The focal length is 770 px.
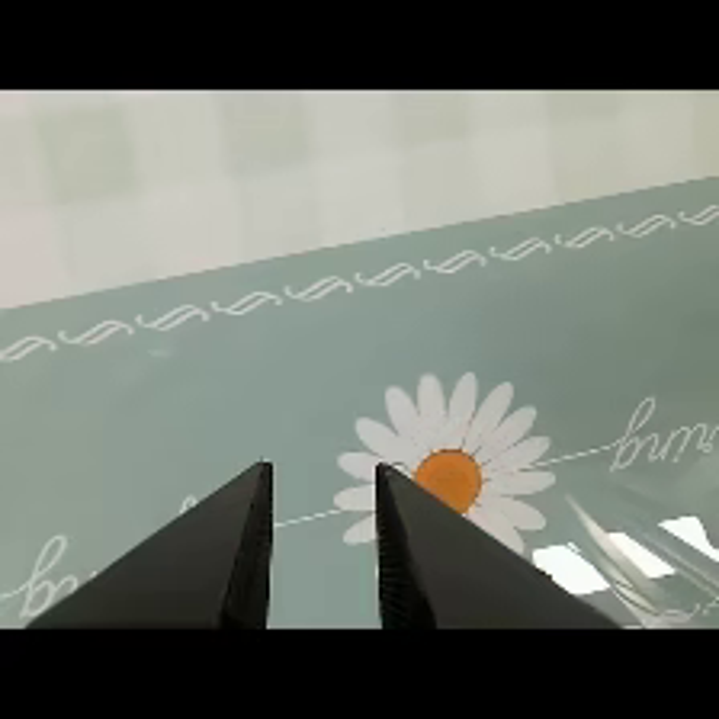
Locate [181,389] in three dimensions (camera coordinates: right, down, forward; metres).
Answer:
(-0.072, 0.008, 0.360)

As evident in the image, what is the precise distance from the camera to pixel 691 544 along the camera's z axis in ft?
1.41

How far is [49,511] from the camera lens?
35.9 cm

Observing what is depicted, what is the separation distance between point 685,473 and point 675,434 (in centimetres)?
2.4

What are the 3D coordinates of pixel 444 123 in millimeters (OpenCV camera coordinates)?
(51, -116, 360)

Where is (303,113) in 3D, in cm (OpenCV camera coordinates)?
(-1.4, -11.6, 34.6)

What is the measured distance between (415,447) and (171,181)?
17.3cm

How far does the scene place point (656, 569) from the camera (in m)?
0.43

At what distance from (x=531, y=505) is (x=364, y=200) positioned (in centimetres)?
18.1

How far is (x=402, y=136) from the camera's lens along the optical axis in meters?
0.36

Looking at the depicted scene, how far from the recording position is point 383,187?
1.183 ft

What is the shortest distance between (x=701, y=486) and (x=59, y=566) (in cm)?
33.9

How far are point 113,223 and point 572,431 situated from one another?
25.1 centimetres

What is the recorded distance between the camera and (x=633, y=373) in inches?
15.94

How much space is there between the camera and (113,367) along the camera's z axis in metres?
0.35

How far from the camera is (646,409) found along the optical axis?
0.41 metres

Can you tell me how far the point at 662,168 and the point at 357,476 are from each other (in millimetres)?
217

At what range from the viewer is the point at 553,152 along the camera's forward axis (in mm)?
374
